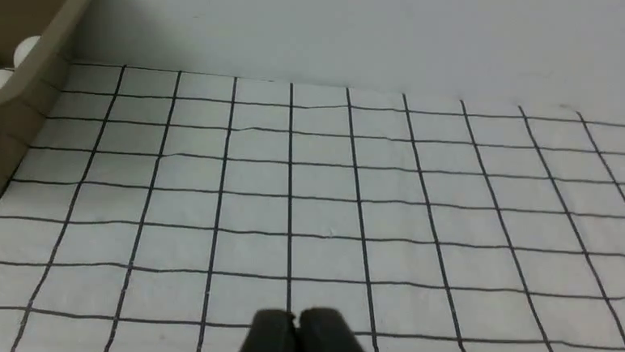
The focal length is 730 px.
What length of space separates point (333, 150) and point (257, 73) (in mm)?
120

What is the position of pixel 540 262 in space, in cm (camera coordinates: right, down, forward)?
(14.4, 5.5, 47.7)

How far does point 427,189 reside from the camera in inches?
20.80

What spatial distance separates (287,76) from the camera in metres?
0.633

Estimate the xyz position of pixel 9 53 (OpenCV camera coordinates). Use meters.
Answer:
(-0.251, -0.102, 0.597)

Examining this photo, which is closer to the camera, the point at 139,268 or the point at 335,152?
the point at 139,268

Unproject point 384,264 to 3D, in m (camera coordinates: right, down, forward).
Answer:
(0.045, 0.055, 0.461)

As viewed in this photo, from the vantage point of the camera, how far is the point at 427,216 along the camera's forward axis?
0.504m

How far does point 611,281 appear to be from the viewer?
46.9cm

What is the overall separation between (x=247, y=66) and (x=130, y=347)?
1.008ft

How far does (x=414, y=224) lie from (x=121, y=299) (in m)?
0.199

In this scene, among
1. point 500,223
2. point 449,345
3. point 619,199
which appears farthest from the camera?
point 619,199

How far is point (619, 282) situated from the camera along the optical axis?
1.541 feet

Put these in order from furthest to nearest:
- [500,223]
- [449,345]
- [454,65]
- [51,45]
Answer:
[454,65]
[500,223]
[51,45]
[449,345]

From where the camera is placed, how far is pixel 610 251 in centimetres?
49.3

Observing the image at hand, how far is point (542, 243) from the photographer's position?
0.492m

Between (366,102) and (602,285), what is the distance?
240mm

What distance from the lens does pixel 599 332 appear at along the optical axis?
434 millimetres

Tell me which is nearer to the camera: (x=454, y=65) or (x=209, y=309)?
(x=209, y=309)

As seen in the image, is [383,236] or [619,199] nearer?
[383,236]

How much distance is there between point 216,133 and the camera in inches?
22.11

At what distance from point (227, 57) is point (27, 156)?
191 millimetres

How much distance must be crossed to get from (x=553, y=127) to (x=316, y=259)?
0.859ft
